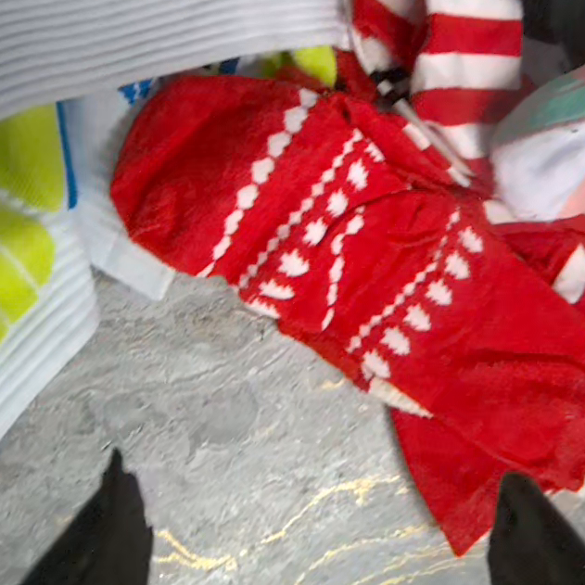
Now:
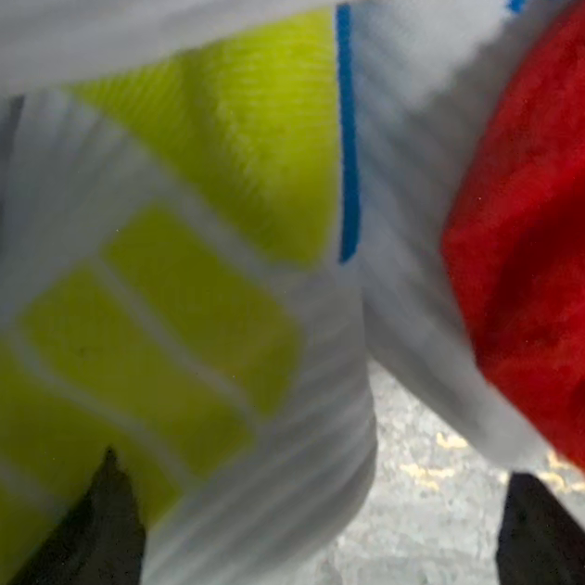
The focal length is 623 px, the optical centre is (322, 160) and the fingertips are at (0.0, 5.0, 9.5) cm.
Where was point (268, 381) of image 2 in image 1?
[40, 267]
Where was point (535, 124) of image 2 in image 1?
[140, 141]
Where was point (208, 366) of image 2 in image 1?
[15, 258]
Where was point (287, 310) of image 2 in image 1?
[49, 231]
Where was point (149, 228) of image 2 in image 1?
out of view
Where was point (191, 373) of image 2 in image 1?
[7, 262]
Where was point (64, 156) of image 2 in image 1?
out of view
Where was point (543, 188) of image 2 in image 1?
[146, 162]
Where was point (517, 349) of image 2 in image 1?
[143, 223]
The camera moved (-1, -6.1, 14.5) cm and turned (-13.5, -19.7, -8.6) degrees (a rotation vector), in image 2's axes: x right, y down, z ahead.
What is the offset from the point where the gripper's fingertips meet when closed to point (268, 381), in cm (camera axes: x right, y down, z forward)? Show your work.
Same point in image 1: (40, 267)
Lens distortion: small
With the camera's turn undone = (40, 267) rotated by (13.5, 19.7, 8.6) degrees = (271, 91)
Disparity in y = 91 - 381 = -290 px
Pixels from centre = 91 - 160 = -69 px
Depth = (focal length * move down - pixels from centre * move ahead) / disparity = (623 * (-6.1) - (-69) * 14.5) / (-290) = (-3800.3 - (-1000.5)) / (-290) = -2799.8 / (-290) = 9.7 cm
Right of the camera ~ -0.8 cm
Down from the camera ~ 3.2 cm
Offset = (right, down, depth) - fingertips = (-0.8, 3.2, 9.7) - (0.0, 5.0, 9.5) = (-0.8, -1.8, 0.2) cm
Between the fingers? maybe
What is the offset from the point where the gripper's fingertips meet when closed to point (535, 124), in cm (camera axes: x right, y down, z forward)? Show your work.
Same point in image 1: (140, 141)
Lens distortion: small
With the camera's turn undone = (140, 141) rotated by (13.5, 19.7, 8.6) degrees = (373, -18)
Disparity in x = 373 - 535 = -162 px
Pixels from centre = 373 - 322 = 51 px
Depth = (focal length * move right - pixels from centre * move ahead) / disparity = (623 * (-1) - 51 * 14.5) / (-162) = (-623 - 739.5) / (-162) = -1362.5 / (-162) = 8.4 cm
Right of the camera = (x - centre x) * depth / focal length = (535 - 322) * 8.4 / 623 = 2.9 cm
Down from the camera = (y - centre y) * depth / focal length = (124 - 160) * 8.4 / 623 = -0.5 cm
Offset = (right, down, depth) - fingertips = (2.9, -0.5, 8.4) - (0.0, 5.0, 9.5) = (2.9, -5.5, -1.1) cm
Between the fingers? no
